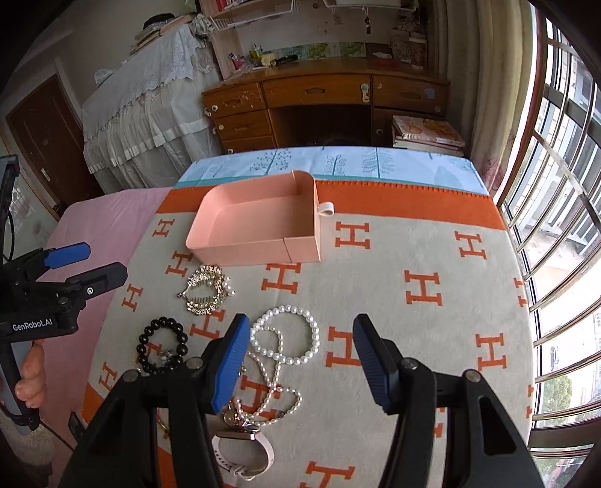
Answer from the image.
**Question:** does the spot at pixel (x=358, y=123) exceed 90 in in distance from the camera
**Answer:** Nope.

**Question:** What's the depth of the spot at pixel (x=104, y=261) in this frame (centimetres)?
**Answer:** 56.5 cm.

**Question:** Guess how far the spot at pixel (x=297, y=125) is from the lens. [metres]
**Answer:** 1.214 m.

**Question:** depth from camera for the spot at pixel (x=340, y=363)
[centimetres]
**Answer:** 21.4 cm.

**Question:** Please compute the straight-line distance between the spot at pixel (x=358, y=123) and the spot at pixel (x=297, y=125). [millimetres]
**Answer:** 373 mm.

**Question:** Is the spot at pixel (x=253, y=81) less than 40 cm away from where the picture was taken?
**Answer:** Nope.

